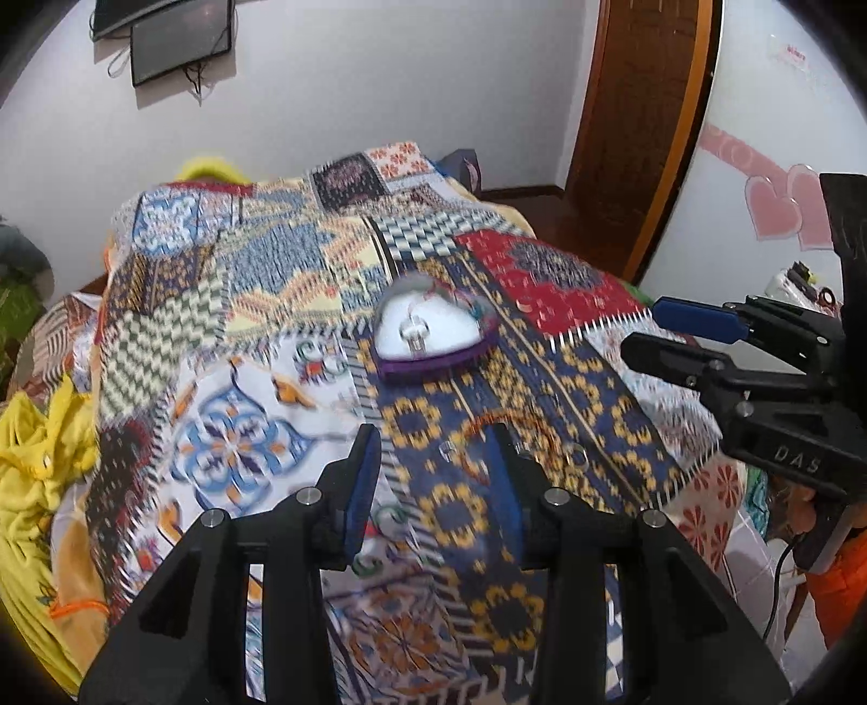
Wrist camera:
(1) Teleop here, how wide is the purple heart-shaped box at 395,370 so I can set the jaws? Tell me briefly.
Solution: Close to 93 mm.
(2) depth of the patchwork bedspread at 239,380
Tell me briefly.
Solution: Around 222 mm.
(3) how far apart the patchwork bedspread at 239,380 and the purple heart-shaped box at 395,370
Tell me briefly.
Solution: Estimated: 122 mm.
